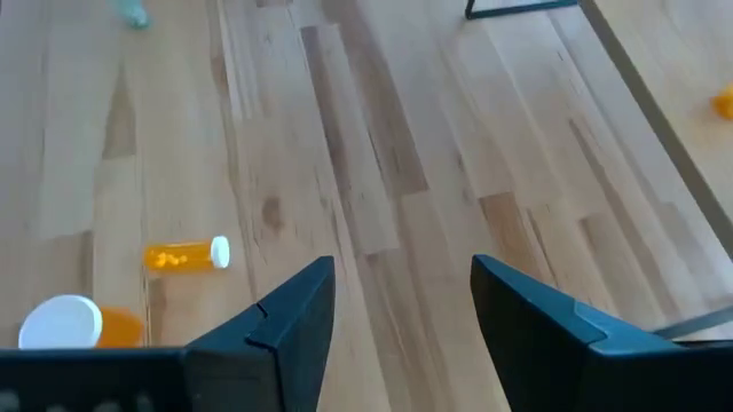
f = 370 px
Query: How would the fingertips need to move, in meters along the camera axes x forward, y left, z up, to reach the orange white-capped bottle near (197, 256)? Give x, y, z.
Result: 0.198, 0.158, -0.023
